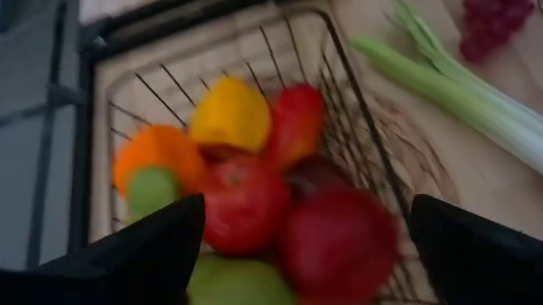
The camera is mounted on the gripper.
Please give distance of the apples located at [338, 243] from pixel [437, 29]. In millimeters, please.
~346 millimeters.
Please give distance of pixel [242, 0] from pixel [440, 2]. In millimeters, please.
~284 millimeters.
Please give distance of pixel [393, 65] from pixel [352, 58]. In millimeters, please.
~70 millimeters.
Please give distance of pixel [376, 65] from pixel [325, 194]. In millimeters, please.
~256 millimeters.
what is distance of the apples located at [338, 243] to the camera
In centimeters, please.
~18.6 centimeters.
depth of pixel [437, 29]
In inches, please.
~15.6 inches.
